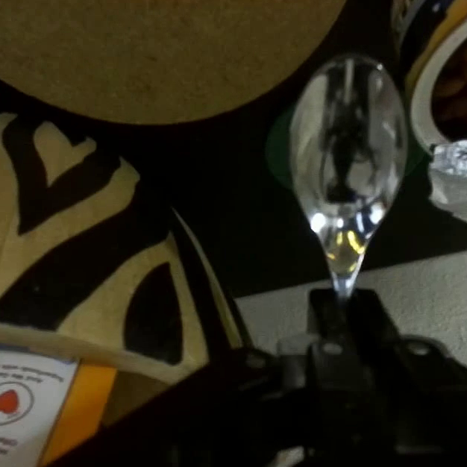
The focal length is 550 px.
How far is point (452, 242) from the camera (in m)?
0.378
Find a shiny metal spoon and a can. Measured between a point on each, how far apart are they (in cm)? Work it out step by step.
Shiny metal spoon: at (348, 122), depth ≈ 15.5 cm
Can: at (438, 24), depth ≈ 18.4 cm
Gap in the image plane ≈ 5.4 cm
Depth gap = 18.4 − 15.5 = 2.9 cm
Distance = √(gap in the image plane² + depth gap²) = √(5.4² + 2.9²) = 6.1 cm
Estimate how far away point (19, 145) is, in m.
0.226
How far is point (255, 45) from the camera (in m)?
0.238
